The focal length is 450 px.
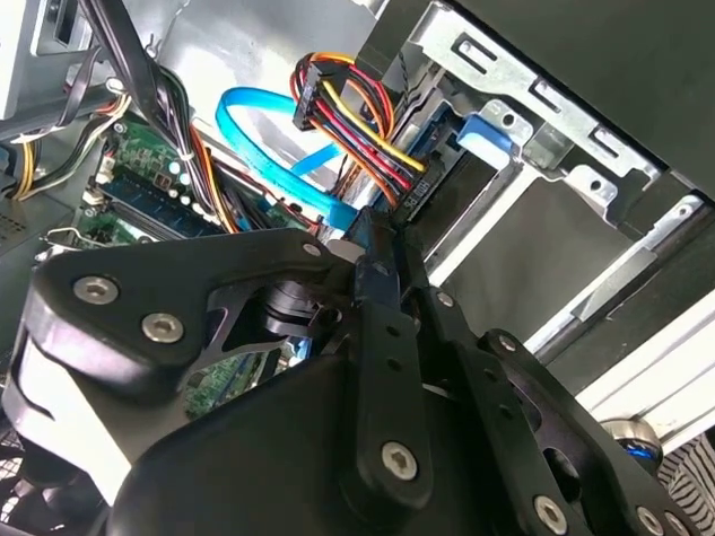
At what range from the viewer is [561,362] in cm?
15.7

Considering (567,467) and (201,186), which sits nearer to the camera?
(567,467)

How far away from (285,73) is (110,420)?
0.862 feet

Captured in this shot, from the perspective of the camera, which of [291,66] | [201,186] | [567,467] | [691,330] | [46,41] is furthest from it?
[691,330]

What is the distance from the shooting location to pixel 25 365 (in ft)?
0.236

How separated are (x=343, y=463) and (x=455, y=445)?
2.5 centimetres

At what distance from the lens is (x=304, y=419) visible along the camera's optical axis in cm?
7.0

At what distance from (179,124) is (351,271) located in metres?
0.159

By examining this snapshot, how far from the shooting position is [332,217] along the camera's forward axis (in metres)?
0.151

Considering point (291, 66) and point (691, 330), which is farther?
point (691, 330)

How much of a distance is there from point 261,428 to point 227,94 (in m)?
0.124

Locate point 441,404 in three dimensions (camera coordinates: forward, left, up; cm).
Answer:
(8.8, -1.6, -2.7)

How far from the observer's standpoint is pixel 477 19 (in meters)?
0.112

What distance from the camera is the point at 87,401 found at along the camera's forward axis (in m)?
0.064

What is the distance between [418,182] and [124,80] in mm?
135

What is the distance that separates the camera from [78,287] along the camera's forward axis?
0.069 meters

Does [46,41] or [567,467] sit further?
[46,41]

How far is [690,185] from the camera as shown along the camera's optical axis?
125 millimetres

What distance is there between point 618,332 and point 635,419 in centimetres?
32.0

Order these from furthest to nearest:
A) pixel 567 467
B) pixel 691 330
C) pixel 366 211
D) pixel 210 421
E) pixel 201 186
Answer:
pixel 691 330 > pixel 201 186 > pixel 366 211 > pixel 567 467 > pixel 210 421

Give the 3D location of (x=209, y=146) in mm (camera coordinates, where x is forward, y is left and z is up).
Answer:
(308, 102, 84)

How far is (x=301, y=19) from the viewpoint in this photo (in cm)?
26.7

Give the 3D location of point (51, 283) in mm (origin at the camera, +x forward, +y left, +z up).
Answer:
(67, 46, -2)
